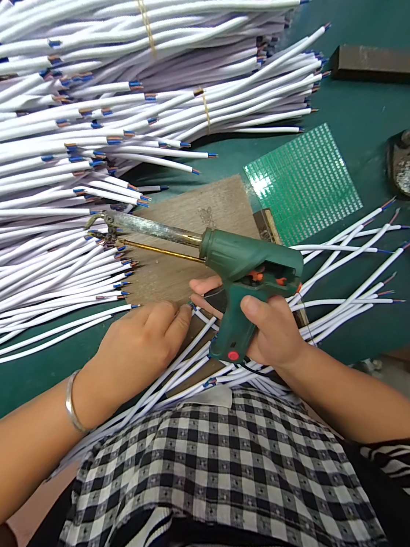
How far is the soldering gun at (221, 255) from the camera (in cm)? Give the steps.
Opposite edges: (84, 229), (300, 281)
Actual size ≈ 22.6 cm
Size in the image = √((300 − 84)² + (281 − 229)²) = 222 px
Focal length ≈ 200 px
Depth = focal length × actual size / size in the image = 200 × 22.6 / 222 = 20.4 cm
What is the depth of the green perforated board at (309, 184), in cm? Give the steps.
Opposite edges: (261, 206), (345, 162)
Actual size ≈ 13.3 cm
Size in the image = √((345 − 261)² + (206 − 162)²) = 95 px
Depth = focal length × actual size / size in the image = 200 × 13.3 / 95 = 28.0 cm
